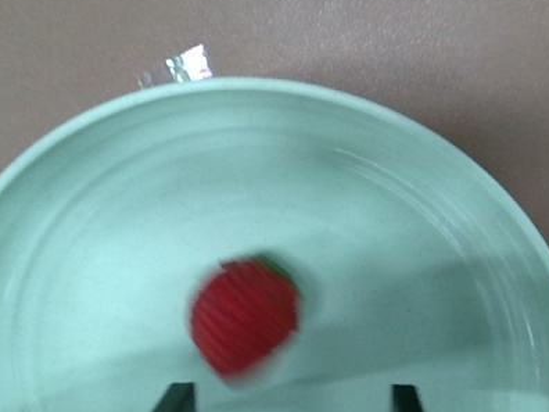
Query: What's the vertical direction in the image for the gripper to retreat from the plate at 434,287?
Result: down
Query: Horizontally, is the strawberry at 243,318 to the left or right of the gripper in the frame?
Result: left
Query: Does the plate at 434,287 have to shift right or left so it's in the horizontal middle of the photo?
Result: left
Query: Would a 2 centimetres forward shift leave the gripper's fingertips beyond the plate at 434,287? Return a boolean.
Result: true
